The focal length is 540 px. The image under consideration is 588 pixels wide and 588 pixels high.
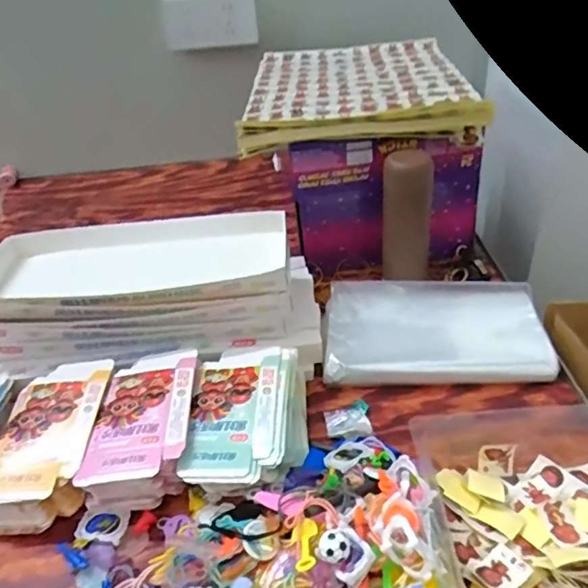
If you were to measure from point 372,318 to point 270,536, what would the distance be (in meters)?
0.301

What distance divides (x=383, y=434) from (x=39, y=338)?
0.377 meters

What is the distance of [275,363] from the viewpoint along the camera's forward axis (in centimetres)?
55.0

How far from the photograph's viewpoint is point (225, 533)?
435mm

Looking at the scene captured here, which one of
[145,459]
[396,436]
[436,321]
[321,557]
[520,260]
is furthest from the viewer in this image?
[520,260]

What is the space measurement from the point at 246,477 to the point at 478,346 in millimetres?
303

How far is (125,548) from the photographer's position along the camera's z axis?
1.520ft

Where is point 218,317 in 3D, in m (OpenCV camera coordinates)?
(-0.080, 0.026, 0.578)

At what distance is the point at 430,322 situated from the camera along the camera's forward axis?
2.115ft

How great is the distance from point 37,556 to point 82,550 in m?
0.042

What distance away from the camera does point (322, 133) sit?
0.656 meters

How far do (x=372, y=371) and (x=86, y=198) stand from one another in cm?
76.2

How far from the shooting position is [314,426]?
563mm

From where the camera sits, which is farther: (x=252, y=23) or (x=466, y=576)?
(x=252, y=23)

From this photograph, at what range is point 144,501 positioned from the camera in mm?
489

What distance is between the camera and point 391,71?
840 mm

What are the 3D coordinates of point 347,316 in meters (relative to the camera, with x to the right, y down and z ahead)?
(0.064, 0.027, 0.652)

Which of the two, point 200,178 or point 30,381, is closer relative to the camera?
point 30,381

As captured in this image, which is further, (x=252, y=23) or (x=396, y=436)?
(x=252, y=23)

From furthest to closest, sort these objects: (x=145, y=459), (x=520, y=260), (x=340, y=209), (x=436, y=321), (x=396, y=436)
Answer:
(x=520, y=260) > (x=340, y=209) > (x=436, y=321) > (x=396, y=436) > (x=145, y=459)

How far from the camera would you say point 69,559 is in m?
0.460

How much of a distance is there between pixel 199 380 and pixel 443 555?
27.1cm

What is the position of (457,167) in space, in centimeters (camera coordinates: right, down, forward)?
(21.6, -16.7, 71.5)
